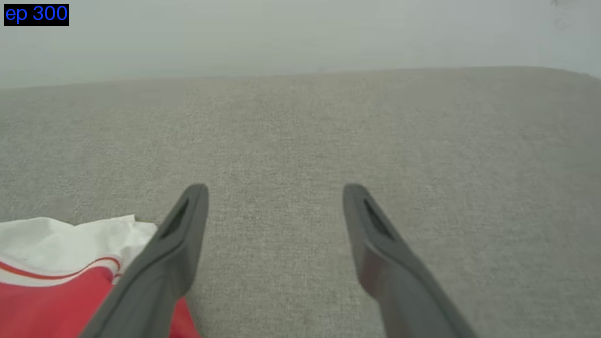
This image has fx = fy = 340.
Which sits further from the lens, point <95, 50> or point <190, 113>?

Point <95, 50>.

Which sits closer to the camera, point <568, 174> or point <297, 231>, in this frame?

Point <297, 231> is nearer.

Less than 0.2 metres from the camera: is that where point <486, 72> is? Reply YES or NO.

NO

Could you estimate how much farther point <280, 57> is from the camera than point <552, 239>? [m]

I'd say 0.340 metres.

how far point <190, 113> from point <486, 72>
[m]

I get 0.342 metres.

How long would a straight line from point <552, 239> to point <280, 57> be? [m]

Somewhere around 0.459 metres.

